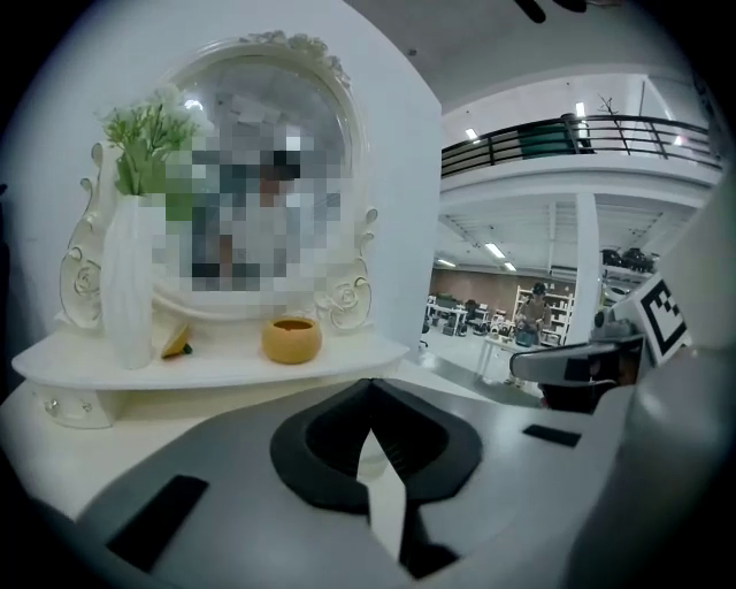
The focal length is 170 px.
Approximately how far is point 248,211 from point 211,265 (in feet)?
0.423

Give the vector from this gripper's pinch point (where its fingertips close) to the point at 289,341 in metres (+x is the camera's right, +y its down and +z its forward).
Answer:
(-0.127, 0.017, 0.132)

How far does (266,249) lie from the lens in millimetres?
312

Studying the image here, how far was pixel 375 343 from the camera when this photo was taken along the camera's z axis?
407 millimetres

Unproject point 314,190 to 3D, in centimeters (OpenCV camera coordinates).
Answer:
(-12.3, -23.7, 35.3)

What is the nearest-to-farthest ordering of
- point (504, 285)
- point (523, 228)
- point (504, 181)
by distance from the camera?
point (504, 181)
point (523, 228)
point (504, 285)

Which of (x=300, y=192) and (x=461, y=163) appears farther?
(x=461, y=163)

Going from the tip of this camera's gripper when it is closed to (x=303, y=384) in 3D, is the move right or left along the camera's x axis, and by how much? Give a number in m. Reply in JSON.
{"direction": "left", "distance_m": 0.119}

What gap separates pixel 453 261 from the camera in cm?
492.5

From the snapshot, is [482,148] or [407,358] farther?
[482,148]

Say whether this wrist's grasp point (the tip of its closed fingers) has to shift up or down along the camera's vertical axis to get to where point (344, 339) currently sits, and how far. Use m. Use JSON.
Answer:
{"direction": "down", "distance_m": 0.055}

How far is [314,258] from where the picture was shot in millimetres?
337

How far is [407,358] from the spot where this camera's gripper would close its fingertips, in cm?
61.3

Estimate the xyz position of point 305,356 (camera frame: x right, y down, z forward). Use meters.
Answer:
(-0.101, 0.099, 0.259)

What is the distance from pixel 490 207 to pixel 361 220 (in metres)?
3.033

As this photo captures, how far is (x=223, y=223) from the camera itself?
264 mm

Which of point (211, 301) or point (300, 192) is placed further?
point (300, 192)

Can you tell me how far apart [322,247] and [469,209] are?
10.738 feet

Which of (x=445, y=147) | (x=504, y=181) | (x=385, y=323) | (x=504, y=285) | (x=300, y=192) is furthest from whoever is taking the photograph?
(x=504, y=285)

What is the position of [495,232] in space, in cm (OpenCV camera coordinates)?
(302.8, -146.5, 349.4)

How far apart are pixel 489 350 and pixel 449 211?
2476 millimetres

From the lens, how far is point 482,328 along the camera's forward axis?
4.977m

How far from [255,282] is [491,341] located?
2.655 metres

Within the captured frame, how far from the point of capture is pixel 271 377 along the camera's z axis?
0.684 ft

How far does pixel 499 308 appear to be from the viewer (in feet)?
15.742

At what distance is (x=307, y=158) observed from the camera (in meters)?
0.330

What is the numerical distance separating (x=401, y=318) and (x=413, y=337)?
0.125m
